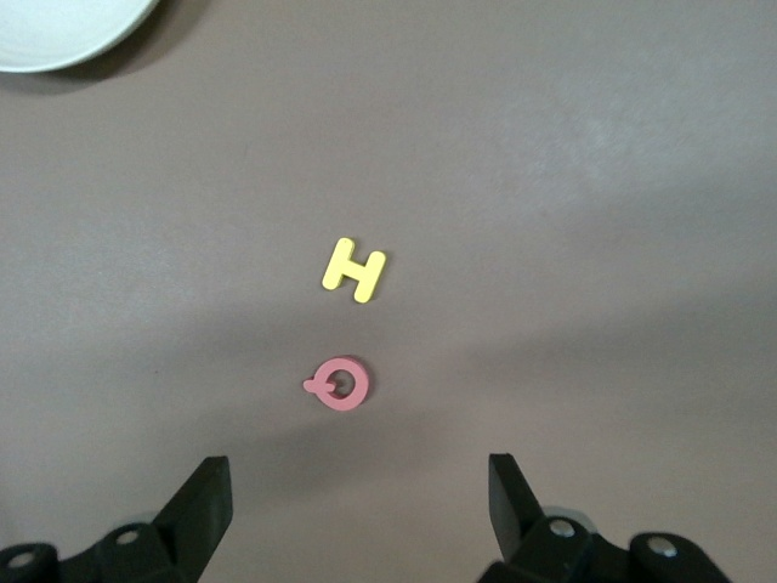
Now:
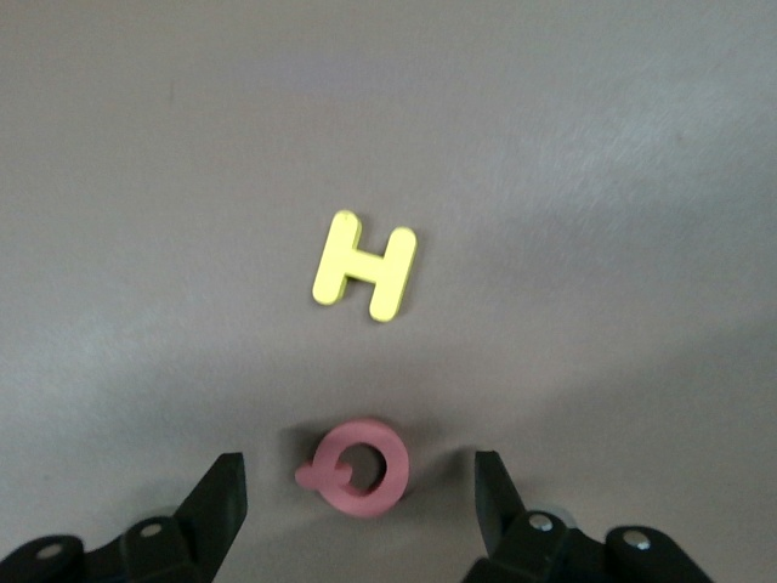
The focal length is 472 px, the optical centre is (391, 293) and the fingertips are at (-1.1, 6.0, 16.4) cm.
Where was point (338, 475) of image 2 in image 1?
[327, 386]
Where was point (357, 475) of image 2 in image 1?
[339, 386]
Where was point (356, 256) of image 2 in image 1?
[349, 264]
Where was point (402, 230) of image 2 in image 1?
[377, 251]
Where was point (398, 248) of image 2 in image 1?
[374, 262]
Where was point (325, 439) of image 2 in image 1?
[322, 365]
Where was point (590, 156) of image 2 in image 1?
[492, 218]
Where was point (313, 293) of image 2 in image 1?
[322, 283]
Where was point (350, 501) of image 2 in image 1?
[334, 401]
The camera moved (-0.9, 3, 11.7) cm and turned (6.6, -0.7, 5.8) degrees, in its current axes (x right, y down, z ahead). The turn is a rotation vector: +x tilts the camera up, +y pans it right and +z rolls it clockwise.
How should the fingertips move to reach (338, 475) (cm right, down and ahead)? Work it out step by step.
Same point in image 1: (327, 386)
Lens distortion: small
Without the rotation = (327, 386) rotated by (-6.6, 0.7, -5.8) degrees = (344, 450)
Parallax in y = 450 − 475 = -25 px
Pixels from centre = 450 − 293 = 157 px
Depth = (focal length × move down − pixels from centre × move ahead) / parallax = (472 × 3 − 157 × 11.7) / (-25) = (1416 − 1836.9) / (-25) = -420.9 / (-25) = 16.8 cm
Right of the camera = (x − centre x) × depth / focal length = (338 − 391) × 16.8 / 472 = -1.9 cm
Down from the camera = (y − centre y) × depth / focal length = (475 − 293) × 16.8 / 472 = 6.5 cm
Offset = (right, down, depth) − fingertips = (-1.9, 6.5, 16.8) − (-1.1, 6.0, 16.4) = (-0.8, 0.5, 0.4) cm
Would closing now pinch that exact spot? yes
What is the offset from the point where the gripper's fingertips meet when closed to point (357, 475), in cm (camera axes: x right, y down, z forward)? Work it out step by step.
Same point in image 1: (339, 386)
Lens distortion: small
Without the rotation = (339, 386) rotated by (-6.6, 0.7, -5.8) degrees = (356, 449)
Parallax in y = 449 − 475 = -26 px
Pixels from centre = 449 − 293 = 156 px
Depth = (focal length × move down − pixels from centre × move ahead) / parallax = (472 × 3 − 156 × 11.7) / (-26) = (1416 − 1825.2) / (-26) = -409.2 / (-26) = 15.7 cm
Right of the camera = (x − centre x) × depth / focal length = (357 − 391) × 15.7 / 472 = -1.1 cm
Down from the camera = (y − centre y) × depth / focal length = (475 − 293) × 15.7 / 472 = 6.1 cm
Offset = (right, down, depth) − fingertips = (-1.1, 6.1, 15.7) − (-1.1, 6.0, 16.4) = (0.0, 0.1, -0.7) cm
Would closing now pinch that exact spot? yes
